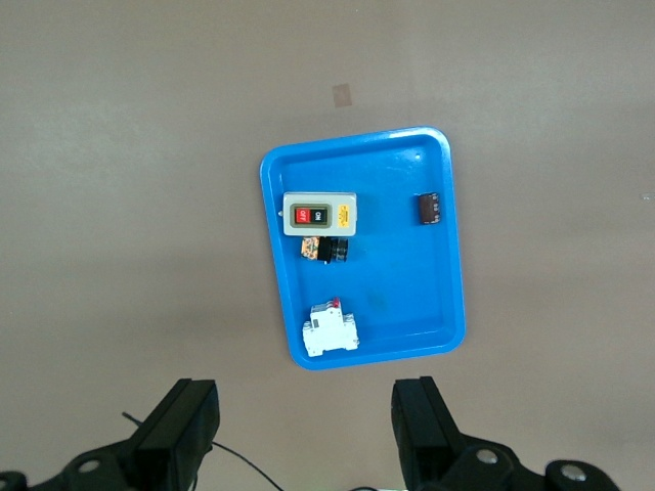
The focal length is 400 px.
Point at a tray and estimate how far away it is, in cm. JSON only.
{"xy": [399, 280], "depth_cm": 59.2}
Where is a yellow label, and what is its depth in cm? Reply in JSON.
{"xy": [344, 210], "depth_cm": 52.2}
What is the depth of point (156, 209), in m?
0.572
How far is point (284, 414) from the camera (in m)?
0.633
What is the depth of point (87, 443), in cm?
64.4
